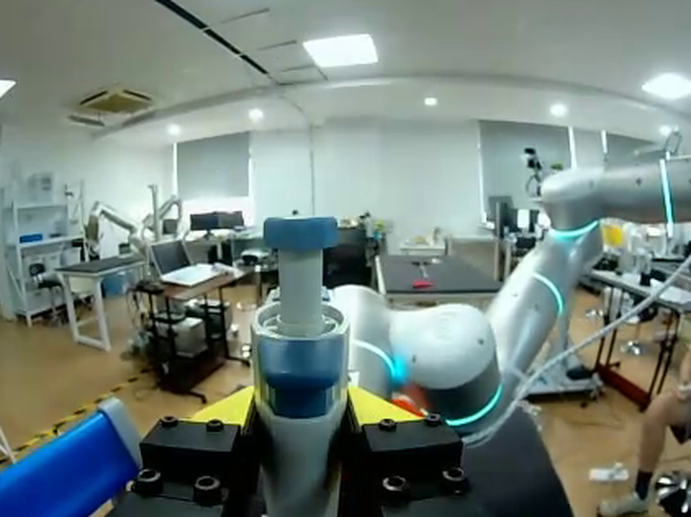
Question: Quick sanity check: pixel (117,166) more than 10 feet out from the camera?
Answer: Yes

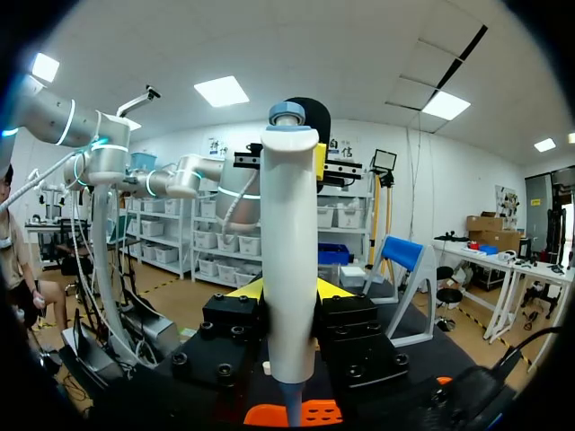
Question: Quick sanity check: pixel (350,215) more than 8 feet out from the camera?
Answer: No

